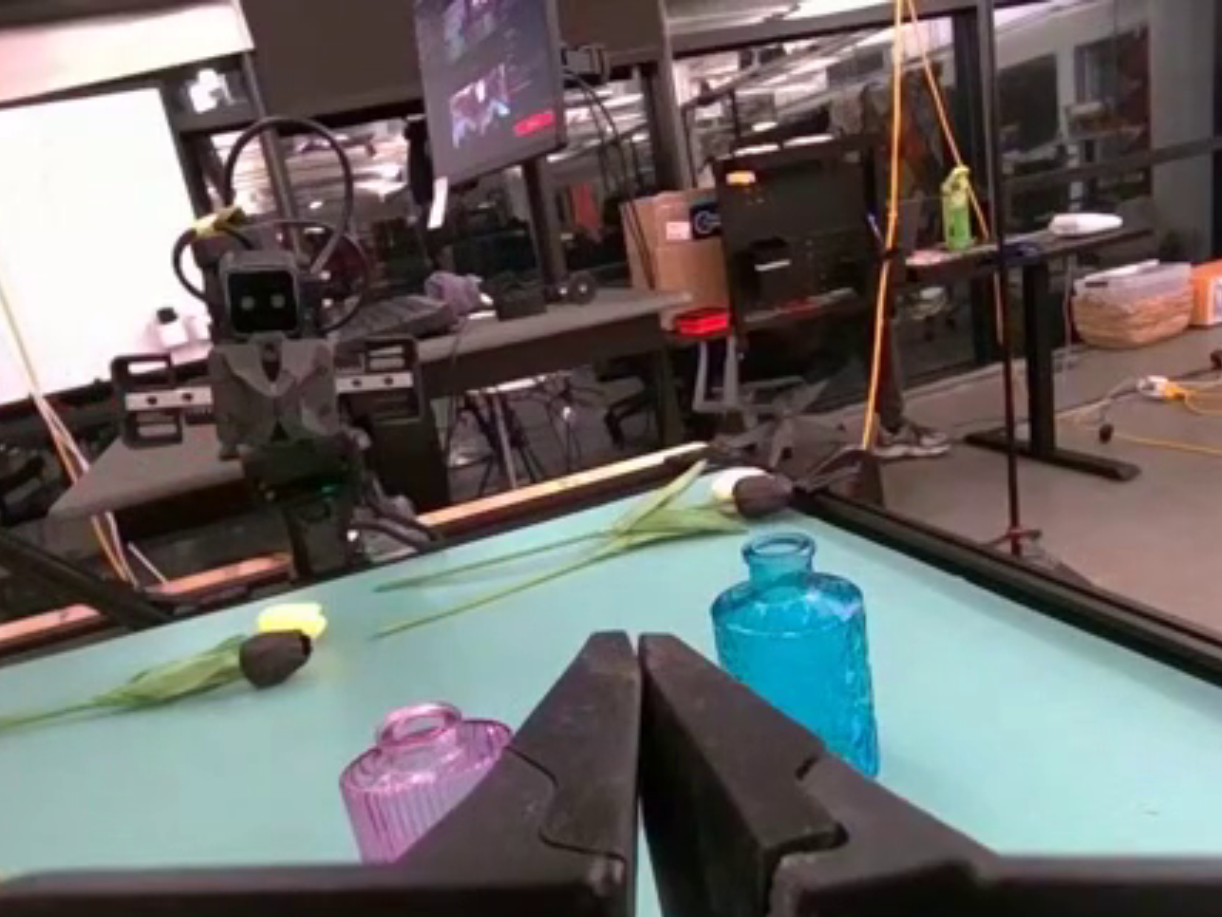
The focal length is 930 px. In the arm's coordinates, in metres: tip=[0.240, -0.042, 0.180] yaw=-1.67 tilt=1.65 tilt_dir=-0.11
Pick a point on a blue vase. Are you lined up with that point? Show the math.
Blue vase: pixel (787, 613)
Going straight down, the gripper lands: below the image
Offset right in the image ≈ 0.063 m
Offset up in the image ≈ 0.247 m
Image right, in the arm's axes = (cos(yaw), sin(yaw)) = (cos(-1.67), sin(-1.67)) = (-0.099, -0.995)
Image up, in the arm's axes = (-sin(yaw), cos(yaw)) = (0.995, -0.099)
Move = offset right · image right + offset up · image up = 0.063 · (-0.099, -0.995) + 0.247 · (0.995, -0.099) = (0.240, -0.087) m
Goal = tip + move = (0.240, -0.042) + (0.240, -0.087) = (0.480, -0.129) m
Length of the move = √(0.240² + (-0.087)²) = 0.255 m
Lined up (within 0.02 m)? 0.255 ≥ 0.02, so no
